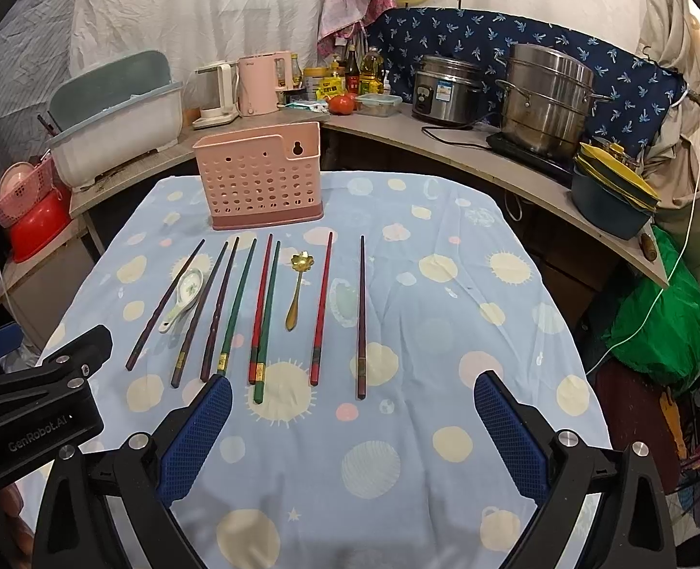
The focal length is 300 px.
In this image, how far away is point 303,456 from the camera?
210 mm

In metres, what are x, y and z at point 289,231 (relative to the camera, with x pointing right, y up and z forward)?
(-0.091, 0.079, 0.438)

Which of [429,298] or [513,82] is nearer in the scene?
[429,298]

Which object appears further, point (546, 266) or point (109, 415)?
point (546, 266)

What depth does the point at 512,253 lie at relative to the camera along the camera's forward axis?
0.396 m

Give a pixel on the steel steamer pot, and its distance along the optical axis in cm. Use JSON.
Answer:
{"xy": [548, 99], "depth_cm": 53.9}

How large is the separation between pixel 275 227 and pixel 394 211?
19.5cm

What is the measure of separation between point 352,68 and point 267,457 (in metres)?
1.368

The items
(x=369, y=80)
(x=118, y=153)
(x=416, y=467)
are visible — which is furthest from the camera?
(x=369, y=80)

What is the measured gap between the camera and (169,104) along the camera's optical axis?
0.575 metres

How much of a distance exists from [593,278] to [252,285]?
32.11 inches

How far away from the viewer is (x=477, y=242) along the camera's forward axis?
0.415 metres

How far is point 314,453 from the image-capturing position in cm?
21.3

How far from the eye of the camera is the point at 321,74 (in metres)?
0.985

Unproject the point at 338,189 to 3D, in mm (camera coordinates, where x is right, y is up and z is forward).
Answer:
(-20, 169, 520)

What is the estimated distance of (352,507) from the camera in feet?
0.586

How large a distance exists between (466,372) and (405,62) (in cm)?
144.5

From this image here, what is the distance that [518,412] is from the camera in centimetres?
7.8
